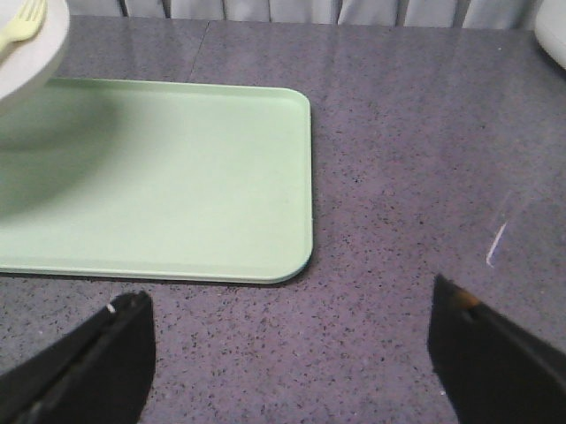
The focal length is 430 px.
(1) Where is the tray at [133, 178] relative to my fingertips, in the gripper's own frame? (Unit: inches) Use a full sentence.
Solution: The hand-frame displacement from the fingertips to the tray at [133, 178] is 5.4 inches left, 1.8 inches down and 10.8 inches forward.
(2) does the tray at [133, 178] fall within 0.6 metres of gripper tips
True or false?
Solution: true
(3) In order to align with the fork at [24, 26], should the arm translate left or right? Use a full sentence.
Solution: Relative to the end effector, the fork at [24, 26] falls on the left.
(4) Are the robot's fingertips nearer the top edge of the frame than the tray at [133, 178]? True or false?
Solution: False.
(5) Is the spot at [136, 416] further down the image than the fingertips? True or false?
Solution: True.
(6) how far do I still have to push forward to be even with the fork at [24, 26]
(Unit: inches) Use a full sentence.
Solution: The fingertips would come level with the fork at [24, 26] after a forward move of 11.1 inches.
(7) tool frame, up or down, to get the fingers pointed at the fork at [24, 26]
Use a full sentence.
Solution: In the gripper's own frame, pointing straight at the fork at [24, 26] requires the gripper to move up.
